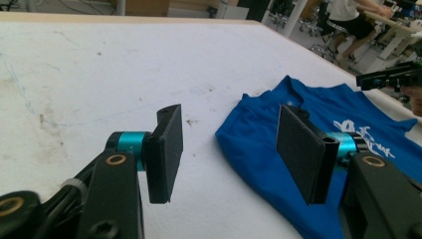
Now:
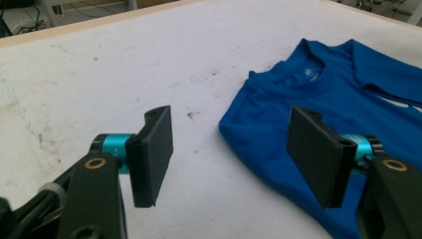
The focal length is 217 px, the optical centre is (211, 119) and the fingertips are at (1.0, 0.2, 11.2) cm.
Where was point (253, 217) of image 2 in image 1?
[242, 218]
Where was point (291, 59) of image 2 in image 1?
[276, 90]
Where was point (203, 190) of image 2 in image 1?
[200, 190]
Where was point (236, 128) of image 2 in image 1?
[232, 139]
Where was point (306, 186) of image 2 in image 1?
[289, 190]
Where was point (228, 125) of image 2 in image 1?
[226, 136]
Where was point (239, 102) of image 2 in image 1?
[233, 118]
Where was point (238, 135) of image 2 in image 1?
[234, 146]
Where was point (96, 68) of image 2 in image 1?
[99, 62]
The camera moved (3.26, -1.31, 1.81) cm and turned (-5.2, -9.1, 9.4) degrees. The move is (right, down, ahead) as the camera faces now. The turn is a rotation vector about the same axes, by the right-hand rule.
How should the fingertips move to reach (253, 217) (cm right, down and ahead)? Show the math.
In image 1: (242, 218)
Lens distortion: small
Without the rotation = (242, 218) rotated by (5.2, 9.1, -9.4) degrees = (291, 190)
Shift in x = 291 - 253 = 38 px
Pixels from centre = 291 - 211 = 80 px
Depth = (focal length * move right - pixels from centre * move ahead) / shift = (217 * 3.26 - 80 * 1.81) / 38 = (707.42 - 144.8) / 38 = 562.62 / 38 = 14.8 cm
Right of the camera = (x - centre x) * depth / focal length = (253 - 211) * 14.8 / 217 = 2.9 cm
Down from the camera = (y - centre y) * depth / focal length = (217 - 119) * 14.8 / 217 = 6.7 cm
From the fingertips = (right, down, depth) - fingertips = (2.9, 6.7, 14.8) - (1.0, 0.2, 11.2) = (1.9, 6.5, 3.6) cm
Between the fingers? no
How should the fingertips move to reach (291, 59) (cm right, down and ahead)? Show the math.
In image 1: (276, 90)
Lens distortion: small
Without the rotation = (276, 90) rotated by (5.2, 9.1, -9.4) degrees = (309, 53)
Shift in x = 309 - 291 = 18 px
Pixels from centre = 309 - 211 = 98 px
Depth = (focal length * move right - pixels from centre * move ahead) / shift = (217 * 3.26 - 98 * 1.81) / 18 = (707.42 - 177.38) / 18 = 530.04 / 18 = 29.4 cm
Right of the camera = (x - centre x) * depth / focal length = (291 - 211) * 29.4 / 217 = 10.8 cm
Down from the camera = (y - centre y) * depth / focal length = (59 - 119) * 29.4 / 217 = -8.1 cm
From the fingertips = (right, down, depth) - fingertips = (10.8, -8.1, 29.4) - (1.0, 0.2, 11.2) = (9.8, -8.3, 18.2) cm
Between the fingers? no
